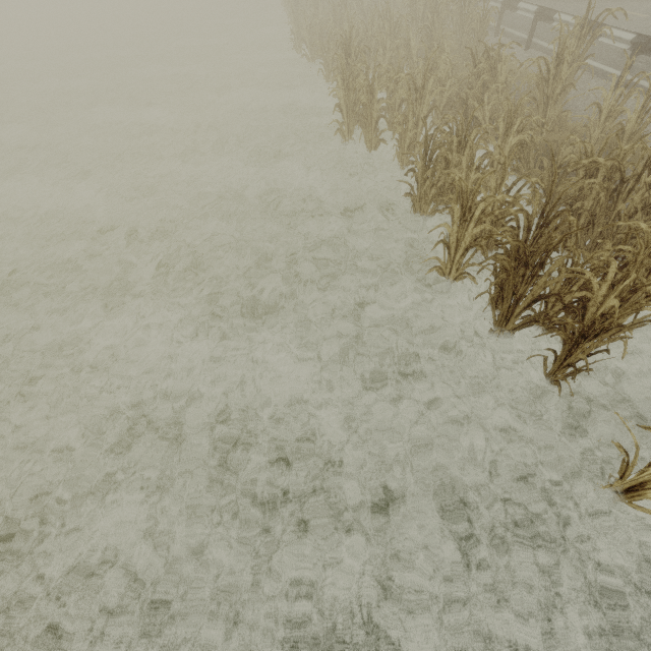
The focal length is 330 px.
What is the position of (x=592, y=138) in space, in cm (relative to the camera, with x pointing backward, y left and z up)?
(-604, -496, 347)

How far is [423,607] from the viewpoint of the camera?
2.92 metres

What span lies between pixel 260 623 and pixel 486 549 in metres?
2.22

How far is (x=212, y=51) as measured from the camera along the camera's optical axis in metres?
16.7

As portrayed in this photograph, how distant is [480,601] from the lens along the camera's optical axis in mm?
2900

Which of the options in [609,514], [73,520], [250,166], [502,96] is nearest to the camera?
[609,514]

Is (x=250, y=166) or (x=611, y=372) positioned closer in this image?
(x=611, y=372)

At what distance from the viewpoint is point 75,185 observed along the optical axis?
29.5 feet

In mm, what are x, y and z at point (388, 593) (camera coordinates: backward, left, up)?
(-3010, -578, -2478)

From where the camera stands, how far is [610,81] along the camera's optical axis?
26.6 ft

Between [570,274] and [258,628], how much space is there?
4.54 meters

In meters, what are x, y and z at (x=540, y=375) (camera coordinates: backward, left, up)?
(-4.12, -2.72, -0.64)

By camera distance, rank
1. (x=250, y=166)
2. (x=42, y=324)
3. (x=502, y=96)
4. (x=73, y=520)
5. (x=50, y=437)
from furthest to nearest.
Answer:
(x=250, y=166)
(x=502, y=96)
(x=42, y=324)
(x=50, y=437)
(x=73, y=520)

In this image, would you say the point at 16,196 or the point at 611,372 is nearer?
the point at 611,372

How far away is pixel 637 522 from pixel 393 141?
336 inches

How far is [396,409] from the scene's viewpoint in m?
4.07

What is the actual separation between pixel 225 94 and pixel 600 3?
46.8 feet

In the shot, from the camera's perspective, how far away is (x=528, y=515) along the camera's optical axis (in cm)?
325

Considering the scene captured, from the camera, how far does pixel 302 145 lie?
892 cm

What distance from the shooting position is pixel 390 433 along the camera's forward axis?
389 centimetres

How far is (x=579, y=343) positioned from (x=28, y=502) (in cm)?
642

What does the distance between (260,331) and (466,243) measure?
3196 millimetres

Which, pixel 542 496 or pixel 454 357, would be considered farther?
pixel 454 357
